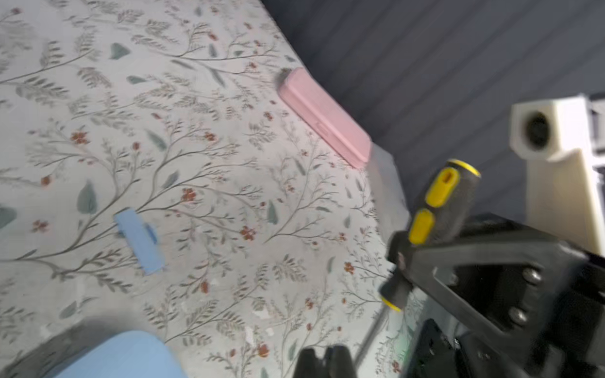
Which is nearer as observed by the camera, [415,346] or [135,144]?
[135,144]

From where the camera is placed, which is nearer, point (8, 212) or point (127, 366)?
point (127, 366)

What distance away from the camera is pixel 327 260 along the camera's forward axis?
43.0cm

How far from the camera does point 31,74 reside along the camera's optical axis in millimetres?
302

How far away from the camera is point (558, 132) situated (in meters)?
0.151

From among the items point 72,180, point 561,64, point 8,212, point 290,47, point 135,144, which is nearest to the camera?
point 8,212

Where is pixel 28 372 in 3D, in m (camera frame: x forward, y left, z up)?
(0.212, 0.168, -0.105)

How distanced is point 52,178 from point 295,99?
1.177 feet

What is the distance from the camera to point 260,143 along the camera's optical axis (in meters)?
0.460

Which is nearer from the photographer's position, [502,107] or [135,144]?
[135,144]

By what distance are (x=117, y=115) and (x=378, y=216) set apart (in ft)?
1.326

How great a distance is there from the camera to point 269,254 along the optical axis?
14.65 inches

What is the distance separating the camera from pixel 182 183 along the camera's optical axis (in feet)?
1.138

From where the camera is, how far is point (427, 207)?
16.1cm

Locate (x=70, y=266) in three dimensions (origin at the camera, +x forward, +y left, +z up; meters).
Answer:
(0.252, 0.170, -0.053)

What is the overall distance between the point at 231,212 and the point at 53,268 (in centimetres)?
16.2

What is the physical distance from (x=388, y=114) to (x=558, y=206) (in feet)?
1.699

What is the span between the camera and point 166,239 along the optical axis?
1.010 feet

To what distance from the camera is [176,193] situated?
1.108ft

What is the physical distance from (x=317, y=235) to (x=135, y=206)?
0.738 feet

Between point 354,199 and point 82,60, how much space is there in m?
0.395

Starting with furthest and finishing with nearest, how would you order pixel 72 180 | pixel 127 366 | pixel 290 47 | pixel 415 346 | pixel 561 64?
pixel 290 47, pixel 561 64, pixel 415 346, pixel 72 180, pixel 127 366

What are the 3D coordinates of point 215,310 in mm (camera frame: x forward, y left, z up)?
(303, 77, -103)
